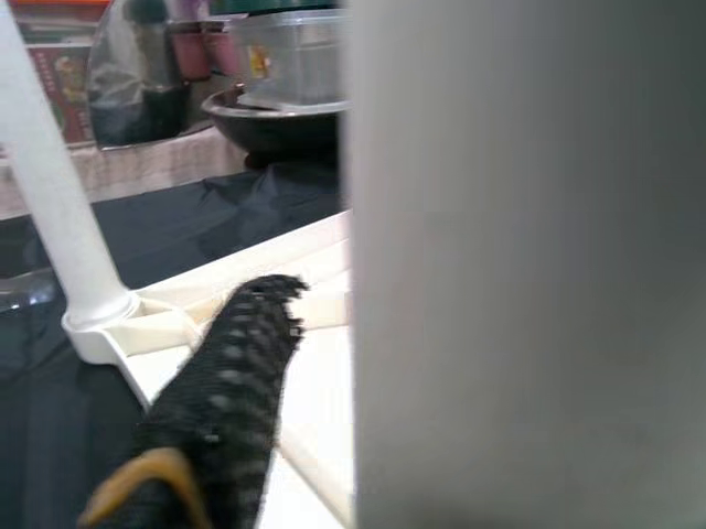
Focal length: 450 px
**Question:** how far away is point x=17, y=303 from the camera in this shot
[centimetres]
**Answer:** Point x=17, y=303 sits about 39.2 centimetres away.

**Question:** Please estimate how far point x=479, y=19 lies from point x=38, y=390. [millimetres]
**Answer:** I get 368 millimetres.

